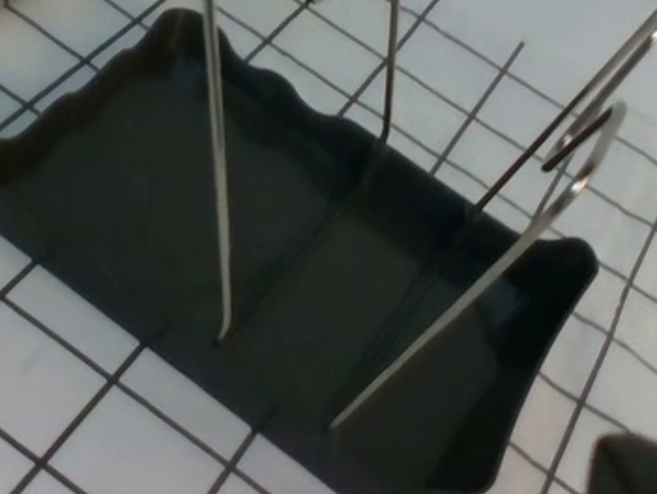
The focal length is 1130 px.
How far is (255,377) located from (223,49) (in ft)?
0.56

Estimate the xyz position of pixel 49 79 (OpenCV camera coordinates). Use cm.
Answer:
(-11.4, -6.9, 45.7)

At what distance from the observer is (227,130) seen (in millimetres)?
480

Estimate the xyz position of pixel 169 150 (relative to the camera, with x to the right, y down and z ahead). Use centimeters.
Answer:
(-6.5, -4.0, 46.1)

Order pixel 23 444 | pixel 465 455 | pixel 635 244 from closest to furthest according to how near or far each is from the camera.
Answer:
pixel 23 444 < pixel 465 455 < pixel 635 244

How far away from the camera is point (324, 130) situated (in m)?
0.49

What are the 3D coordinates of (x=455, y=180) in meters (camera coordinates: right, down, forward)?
(0.057, -0.030, 0.518)

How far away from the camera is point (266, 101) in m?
0.49

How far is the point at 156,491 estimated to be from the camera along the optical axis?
1.200ft

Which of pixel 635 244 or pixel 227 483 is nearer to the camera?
pixel 227 483

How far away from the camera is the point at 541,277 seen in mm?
467

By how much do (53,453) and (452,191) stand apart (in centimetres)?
20.6

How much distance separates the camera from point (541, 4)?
58.5 centimetres

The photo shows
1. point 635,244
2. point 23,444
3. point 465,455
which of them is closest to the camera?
point 23,444

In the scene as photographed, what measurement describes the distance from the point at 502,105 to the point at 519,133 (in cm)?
1.8

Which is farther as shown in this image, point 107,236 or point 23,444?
point 107,236

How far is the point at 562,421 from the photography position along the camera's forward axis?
0.45 metres

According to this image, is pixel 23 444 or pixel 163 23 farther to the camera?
pixel 163 23

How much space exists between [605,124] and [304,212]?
0.618ft

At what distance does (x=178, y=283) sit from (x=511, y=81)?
23.2 centimetres

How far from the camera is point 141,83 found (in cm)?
47.7

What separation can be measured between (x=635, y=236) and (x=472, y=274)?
103mm

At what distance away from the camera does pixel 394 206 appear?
0.48 meters
